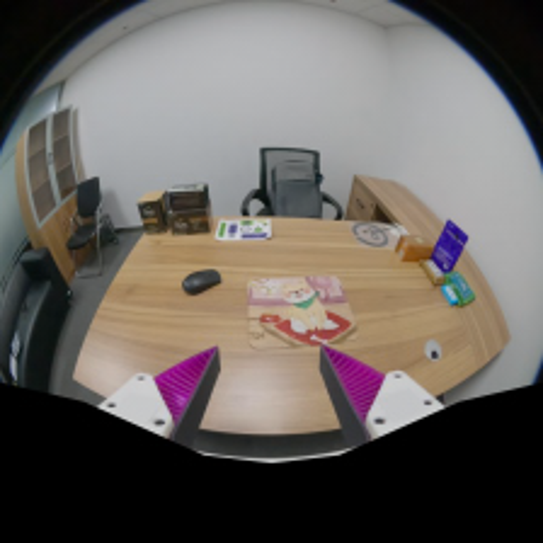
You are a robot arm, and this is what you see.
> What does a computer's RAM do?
It temporarily holds the data and programs the computer is using.
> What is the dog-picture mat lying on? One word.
Desk
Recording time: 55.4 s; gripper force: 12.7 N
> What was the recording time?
55.4 s
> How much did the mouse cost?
The photo can't show what the mouse cost.
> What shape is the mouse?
The mouse is a rounded oval.
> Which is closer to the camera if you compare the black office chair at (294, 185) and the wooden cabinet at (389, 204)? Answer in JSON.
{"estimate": "wooden cabinet"}
